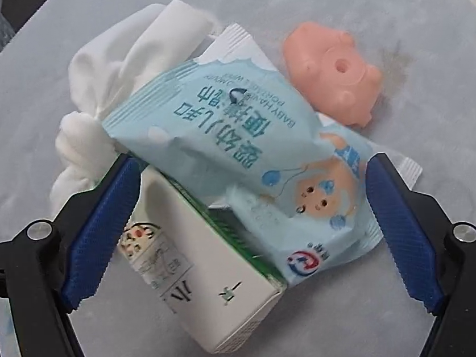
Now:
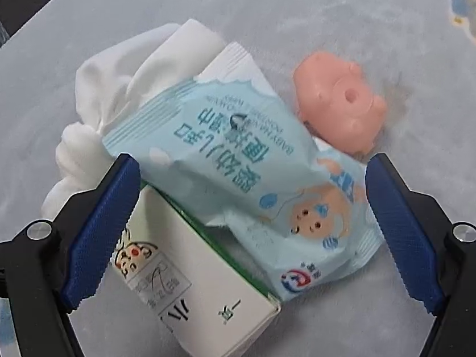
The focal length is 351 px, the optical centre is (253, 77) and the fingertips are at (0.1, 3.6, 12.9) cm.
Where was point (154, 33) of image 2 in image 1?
[139, 16]
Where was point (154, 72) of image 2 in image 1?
[144, 55]
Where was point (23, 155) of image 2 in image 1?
[28, 148]
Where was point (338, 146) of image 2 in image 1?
[336, 119]
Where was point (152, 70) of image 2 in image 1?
[142, 53]
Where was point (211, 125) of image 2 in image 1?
[210, 101]
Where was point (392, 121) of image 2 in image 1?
[391, 91]
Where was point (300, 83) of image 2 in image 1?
[289, 55]
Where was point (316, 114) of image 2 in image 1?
[306, 85]
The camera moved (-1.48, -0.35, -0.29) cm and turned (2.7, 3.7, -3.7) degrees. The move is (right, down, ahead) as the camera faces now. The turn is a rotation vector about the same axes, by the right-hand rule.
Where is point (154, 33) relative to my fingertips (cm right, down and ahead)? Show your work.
Match in image 1: (139, 16)
Lens distortion: small
Corrected for the turn = (139, 16) rotated by (-2.7, -3.7, 3.7) degrees = (118, 24)
Parallax in x = 118 - 154 = -36 px
Pixels from centre = 118 - 253 = -135 px
Depth = (focal length * move right - pixels from centre * move ahead) / parallax = (351 * (-1.48) - (-135) * (-0.29)) / (-36) = (-519.48 - 39.15) / (-36) = -558.63 / (-36) = 15.5 cm
Right of the camera = (x - centre x) * depth / focal length = (154 - 253) * 15.5 / 351 = -4.4 cm
Down from the camera = (y - centre y) * depth / focal length = (33 - 77) * 15.5 / 351 = -1.9 cm
Offset = (right, down, depth) - fingertips = (-4.4, -1.9, 15.5) - (0.1, 3.6, 12.9) = (-4.5, -5.5, 2.6) cm
If I closed now, would that point be between the fingertips? no
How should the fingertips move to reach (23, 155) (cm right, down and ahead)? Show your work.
Match in image 1: (28, 148)
Lens distortion: large, but it has little effect on this depth
Corrected for the turn = (28, 148) rotated by (-2.7, -3.7, 3.7) degrees = (-13, 153)
Parallax in x = -13 - 23 = -36 px
Pixels from centre = -13 - 253 = -266 px
Depth = (focal length * move right - pixels from centre * move ahead) / parallax = (351 * (-1.48) - (-266) * (-0.29)) / (-36) = (-519.48 - 77.14) / (-36) = -596.62 / (-36) = 16.6 cm
Right of the camera: about -13.2 cm
Down from the camera: about 4.5 cm
Offset = (right, down, depth) - fingertips = (-13.2, 4.5, 16.6) - (0.1, 3.6, 12.9) = (-13.3, 0.9, 3.7) cm
If I closed now, would that point be between the fingertips? no
